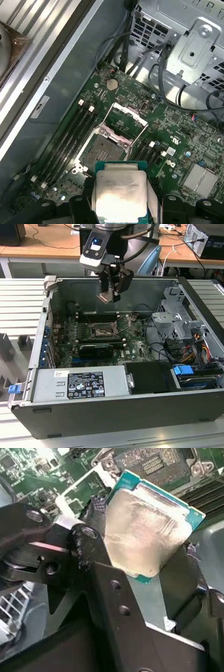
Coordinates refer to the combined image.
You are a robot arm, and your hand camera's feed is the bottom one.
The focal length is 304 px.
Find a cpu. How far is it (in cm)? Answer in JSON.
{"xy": [145, 530], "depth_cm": 14.5}
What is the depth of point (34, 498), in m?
0.32
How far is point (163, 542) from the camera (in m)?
0.15
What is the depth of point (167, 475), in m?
0.29
